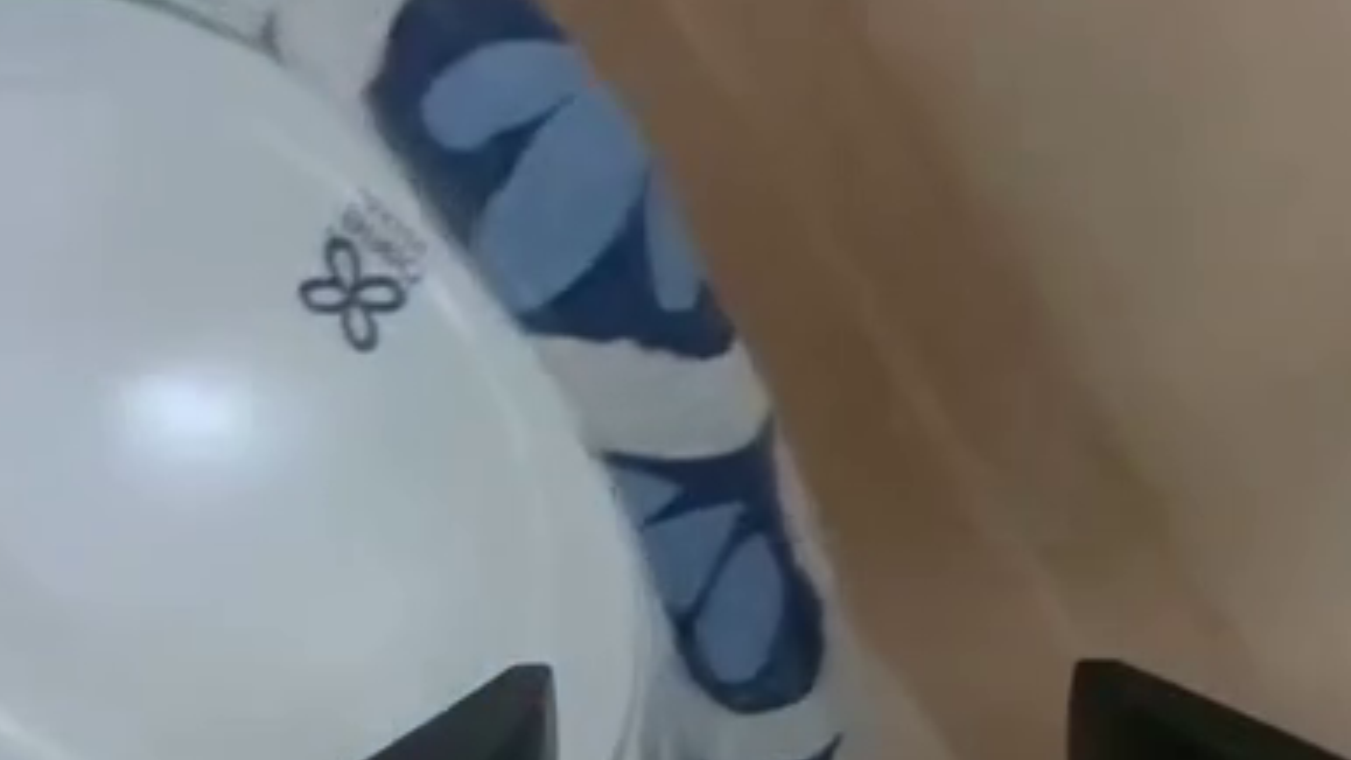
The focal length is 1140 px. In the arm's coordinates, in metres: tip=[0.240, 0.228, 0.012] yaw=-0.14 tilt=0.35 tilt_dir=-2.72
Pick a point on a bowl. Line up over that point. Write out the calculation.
Bowl: pixel (180, 471)
Going straight down, the gripper lands at: (811, 698)
Error right in the image ≈ -0.085 m
Error up in the image ≈ 0.002 m
Image right, in the arm's axes = (cos(yaw), sin(yaw)) = (cos(-0.14), sin(-0.14)) = (0.990, -0.140)
Image up, in the arm's axes = (-sin(yaw), cos(yaw)) = (0.140, 0.990)
Move = error right × image right + error up × image up = -0.085 × (0.990, -0.140) + 0.002 × (0.140, 0.990) = (-0.084, 0.014) m
New position = tip + move = (0.240, 0.228) + (-0.084, 0.014) = (0.156, 0.242) m
Length of the move = √((-0.084)² + 0.014²) = 0.085 m
Lined up already (within 0.02 m)? 0.085 ≥ 0.02, so no
